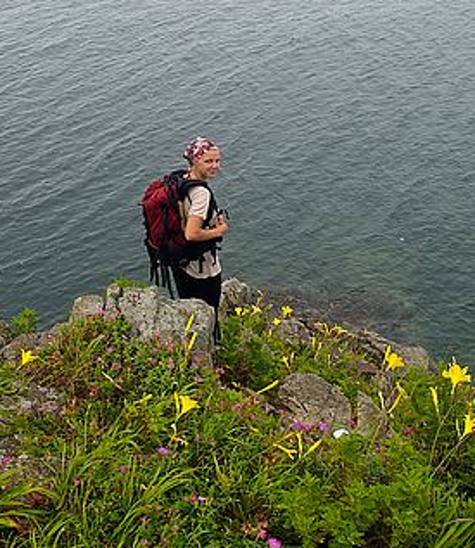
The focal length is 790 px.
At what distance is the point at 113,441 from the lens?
23.3 feet

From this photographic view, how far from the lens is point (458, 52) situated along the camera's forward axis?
43.6 m

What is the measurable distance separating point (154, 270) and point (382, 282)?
63.1ft

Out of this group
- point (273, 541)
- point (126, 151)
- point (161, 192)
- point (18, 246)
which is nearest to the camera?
point (273, 541)

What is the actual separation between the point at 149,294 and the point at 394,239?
858 inches

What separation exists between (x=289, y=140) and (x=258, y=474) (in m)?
29.7

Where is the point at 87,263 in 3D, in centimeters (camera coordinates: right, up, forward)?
(-529, 40, 2797)

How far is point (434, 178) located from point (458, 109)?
6.77m

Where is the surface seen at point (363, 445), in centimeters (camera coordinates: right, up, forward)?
(109, -146, 687)

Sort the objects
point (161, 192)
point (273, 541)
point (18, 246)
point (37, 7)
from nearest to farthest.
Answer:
point (273, 541) → point (161, 192) → point (18, 246) → point (37, 7)

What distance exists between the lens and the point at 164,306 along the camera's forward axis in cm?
911

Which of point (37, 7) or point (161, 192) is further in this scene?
point (37, 7)

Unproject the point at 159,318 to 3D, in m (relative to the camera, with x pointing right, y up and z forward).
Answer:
(-0.87, -0.50, 8.99)

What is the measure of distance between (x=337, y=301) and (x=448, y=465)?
65.9 ft

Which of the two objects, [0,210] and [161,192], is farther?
[0,210]

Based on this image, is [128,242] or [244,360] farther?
[128,242]

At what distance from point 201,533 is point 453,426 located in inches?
107

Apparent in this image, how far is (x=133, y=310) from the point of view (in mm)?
9169

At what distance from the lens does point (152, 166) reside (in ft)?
107

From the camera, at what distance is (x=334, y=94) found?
129ft

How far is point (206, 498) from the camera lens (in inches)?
253

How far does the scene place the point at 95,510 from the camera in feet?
20.9

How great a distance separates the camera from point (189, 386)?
25.9 feet
